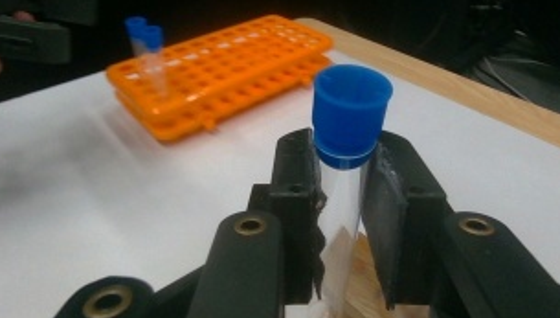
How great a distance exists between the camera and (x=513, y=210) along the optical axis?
1.043 ft

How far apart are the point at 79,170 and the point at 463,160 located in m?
0.36

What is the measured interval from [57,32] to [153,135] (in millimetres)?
154

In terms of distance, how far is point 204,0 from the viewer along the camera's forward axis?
1.29m

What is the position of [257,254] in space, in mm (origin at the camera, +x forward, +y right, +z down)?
(62, -3, 15)

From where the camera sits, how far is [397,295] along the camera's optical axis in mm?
80

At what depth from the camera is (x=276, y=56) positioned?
1.489 feet

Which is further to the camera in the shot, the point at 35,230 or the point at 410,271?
the point at 35,230

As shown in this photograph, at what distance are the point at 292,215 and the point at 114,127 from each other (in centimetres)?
40.9

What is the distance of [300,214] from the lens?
0.07 metres

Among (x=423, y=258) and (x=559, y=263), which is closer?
(x=423, y=258)

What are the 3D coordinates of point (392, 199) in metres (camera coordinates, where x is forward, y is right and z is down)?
(0.077, 0.022, 0.008)

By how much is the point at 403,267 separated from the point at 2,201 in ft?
1.27

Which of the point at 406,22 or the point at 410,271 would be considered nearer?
the point at 410,271

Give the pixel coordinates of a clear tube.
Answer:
(344, 199)

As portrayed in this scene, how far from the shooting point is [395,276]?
0.259 feet

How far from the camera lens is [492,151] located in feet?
1.23

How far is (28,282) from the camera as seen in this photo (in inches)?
11.63
